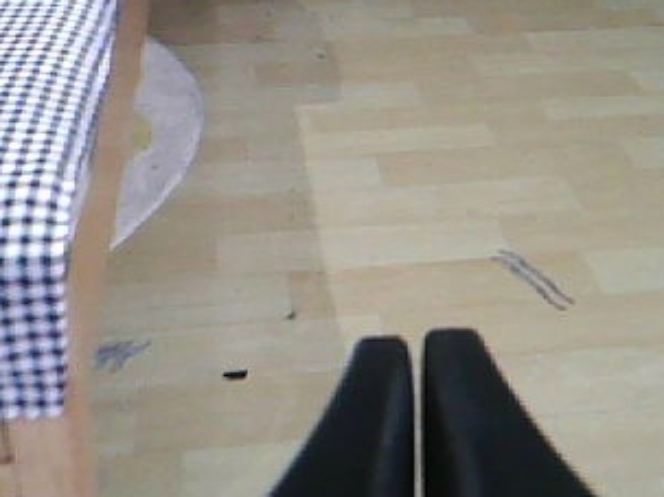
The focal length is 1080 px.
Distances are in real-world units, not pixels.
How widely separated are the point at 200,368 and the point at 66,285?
1.791ft

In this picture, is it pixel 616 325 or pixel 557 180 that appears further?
pixel 557 180

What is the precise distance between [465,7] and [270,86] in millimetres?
670

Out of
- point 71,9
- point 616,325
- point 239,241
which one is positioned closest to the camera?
point 71,9

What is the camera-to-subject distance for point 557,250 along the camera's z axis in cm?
181.8

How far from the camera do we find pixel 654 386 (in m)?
1.538

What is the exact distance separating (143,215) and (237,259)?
0.207 m

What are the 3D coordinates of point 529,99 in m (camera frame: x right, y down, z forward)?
(0.424, -0.319, 2.302)

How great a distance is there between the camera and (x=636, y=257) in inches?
71.01

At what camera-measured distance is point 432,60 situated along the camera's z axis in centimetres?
247.1

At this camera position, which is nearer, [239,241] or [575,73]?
[239,241]

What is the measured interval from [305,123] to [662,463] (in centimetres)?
106.0

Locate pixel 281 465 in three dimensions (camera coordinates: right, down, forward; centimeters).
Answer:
(-6.1, 27.0, 141.4)

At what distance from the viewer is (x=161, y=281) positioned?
1.749m

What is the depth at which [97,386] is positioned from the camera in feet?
5.070

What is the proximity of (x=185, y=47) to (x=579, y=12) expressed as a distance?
1010 mm

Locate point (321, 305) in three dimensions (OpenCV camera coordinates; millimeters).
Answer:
(-16, 87, 1697)

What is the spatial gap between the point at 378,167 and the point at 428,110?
26.6 centimetres

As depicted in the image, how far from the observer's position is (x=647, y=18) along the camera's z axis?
2.687m

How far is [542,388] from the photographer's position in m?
1.536

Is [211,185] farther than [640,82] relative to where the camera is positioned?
No

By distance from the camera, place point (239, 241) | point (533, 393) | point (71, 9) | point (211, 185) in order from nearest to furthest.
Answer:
point (71, 9) → point (533, 393) → point (239, 241) → point (211, 185)

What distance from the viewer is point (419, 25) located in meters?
2.654
